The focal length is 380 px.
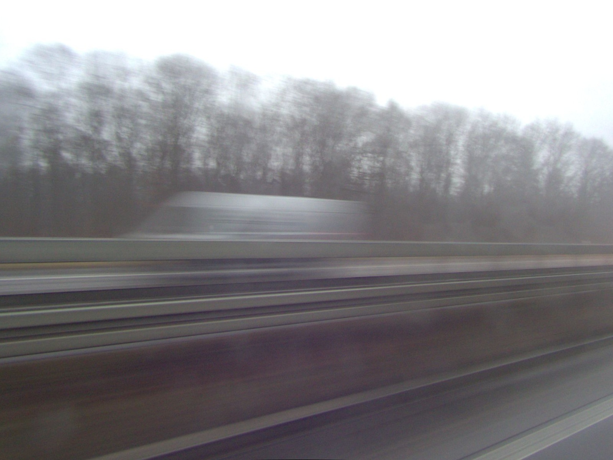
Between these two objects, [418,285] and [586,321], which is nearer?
[418,285]

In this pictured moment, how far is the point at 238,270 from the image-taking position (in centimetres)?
374

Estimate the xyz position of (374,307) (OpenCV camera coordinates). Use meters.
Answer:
(0.80, 0.87, 4.41)

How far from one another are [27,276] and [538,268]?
26.8 ft

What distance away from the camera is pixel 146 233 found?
3.32 m

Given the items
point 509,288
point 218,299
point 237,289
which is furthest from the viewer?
point 509,288

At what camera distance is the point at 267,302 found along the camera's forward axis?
12.2ft

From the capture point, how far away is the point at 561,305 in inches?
273

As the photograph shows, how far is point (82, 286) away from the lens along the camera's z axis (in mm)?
3300

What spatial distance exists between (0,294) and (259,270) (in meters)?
2.30

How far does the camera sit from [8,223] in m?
2.85

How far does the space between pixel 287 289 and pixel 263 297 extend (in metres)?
0.41

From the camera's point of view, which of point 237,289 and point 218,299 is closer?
point 218,299

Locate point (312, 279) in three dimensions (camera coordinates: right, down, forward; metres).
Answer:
(0.08, 0.60, 4.82)

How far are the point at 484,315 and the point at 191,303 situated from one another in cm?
481

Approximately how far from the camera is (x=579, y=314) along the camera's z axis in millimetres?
6245

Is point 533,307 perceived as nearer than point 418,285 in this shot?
No

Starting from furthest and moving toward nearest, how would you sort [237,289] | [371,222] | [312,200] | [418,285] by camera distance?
[371,222], [312,200], [418,285], [237,289]

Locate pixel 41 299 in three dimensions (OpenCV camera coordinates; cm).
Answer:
(-240, 61, 340)

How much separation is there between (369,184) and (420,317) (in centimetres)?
3413

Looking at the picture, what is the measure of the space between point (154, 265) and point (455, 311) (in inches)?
193

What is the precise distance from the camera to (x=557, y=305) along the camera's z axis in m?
7.03

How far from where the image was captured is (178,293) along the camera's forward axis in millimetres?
3855
